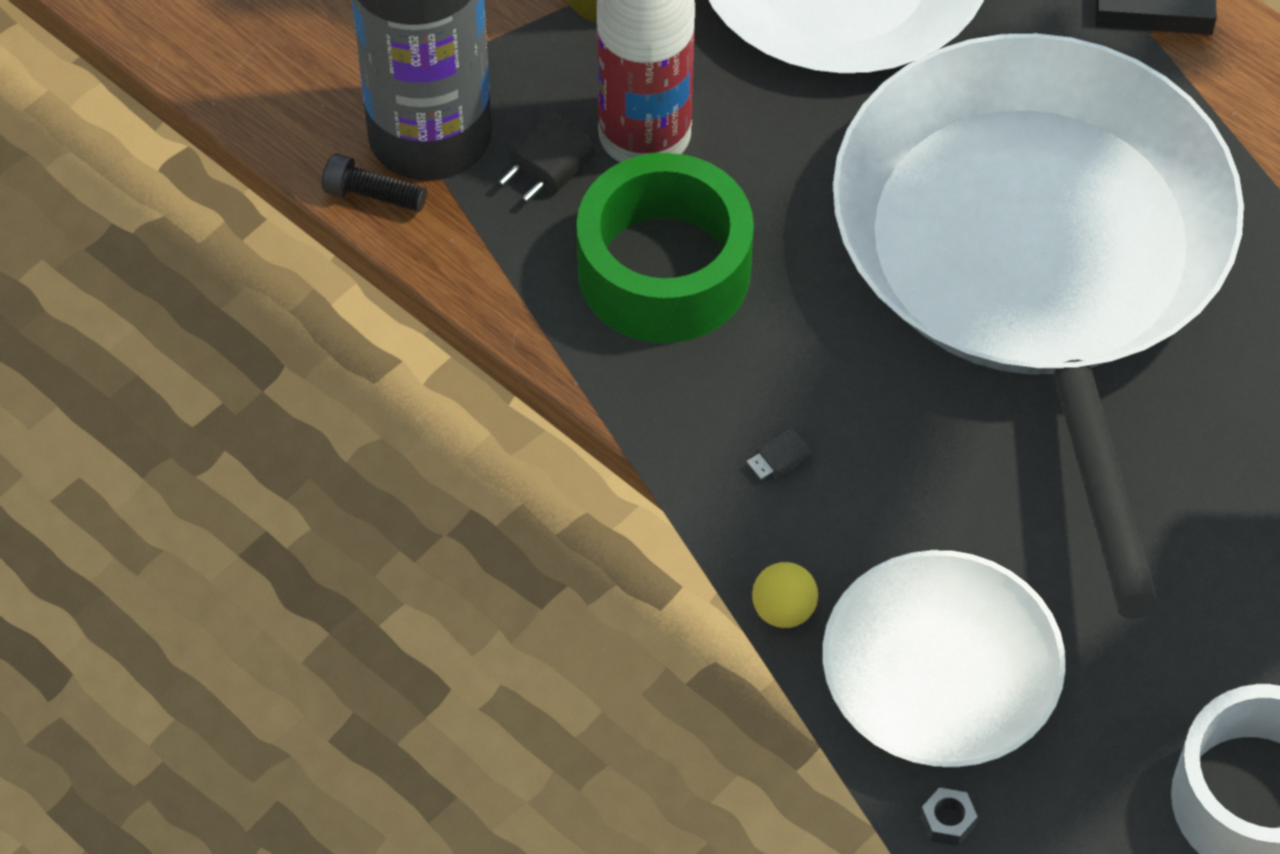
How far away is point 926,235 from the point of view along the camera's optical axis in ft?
6.20

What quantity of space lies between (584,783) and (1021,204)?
836 mm

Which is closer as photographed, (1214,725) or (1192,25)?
(1214,725)

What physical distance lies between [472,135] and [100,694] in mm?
885

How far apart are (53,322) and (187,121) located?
0.89 m

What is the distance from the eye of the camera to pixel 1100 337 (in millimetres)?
1851

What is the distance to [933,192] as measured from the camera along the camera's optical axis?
1.91 meters

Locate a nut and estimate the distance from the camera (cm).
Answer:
(954, 803), 169.3 cm

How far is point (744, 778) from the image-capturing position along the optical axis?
101.19 inches

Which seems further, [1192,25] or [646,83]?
[1192,25]

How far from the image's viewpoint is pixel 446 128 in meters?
1.87

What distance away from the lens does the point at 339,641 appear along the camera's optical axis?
263.4 cm

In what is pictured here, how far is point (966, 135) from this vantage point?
6.323ft

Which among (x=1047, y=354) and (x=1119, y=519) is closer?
(x=1119, y=519)

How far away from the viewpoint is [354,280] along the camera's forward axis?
2822mm

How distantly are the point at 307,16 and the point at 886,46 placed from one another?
36.2cm

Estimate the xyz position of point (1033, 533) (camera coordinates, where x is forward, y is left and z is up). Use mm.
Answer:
(1788, -222, -60)

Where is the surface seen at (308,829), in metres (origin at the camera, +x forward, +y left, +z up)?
(2.546, 0.267, -0.324)

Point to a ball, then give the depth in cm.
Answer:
(785, 595), 172.8 cm
